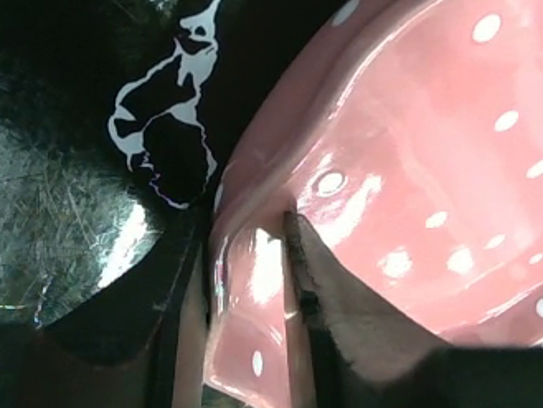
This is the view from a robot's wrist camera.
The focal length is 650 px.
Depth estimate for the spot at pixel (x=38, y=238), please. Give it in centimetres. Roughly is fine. 13 cm
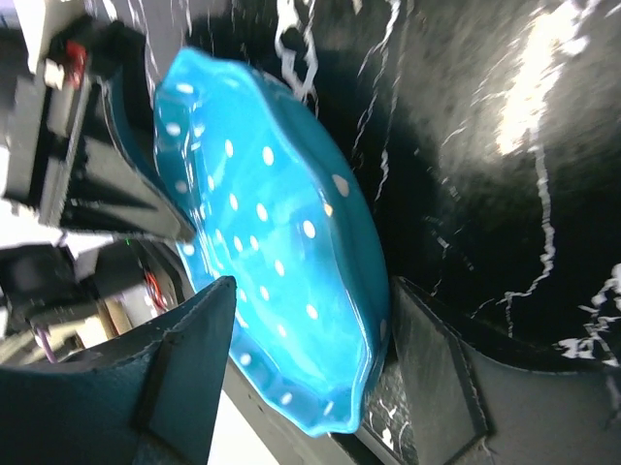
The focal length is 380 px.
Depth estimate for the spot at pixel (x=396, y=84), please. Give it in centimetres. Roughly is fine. 12 cm
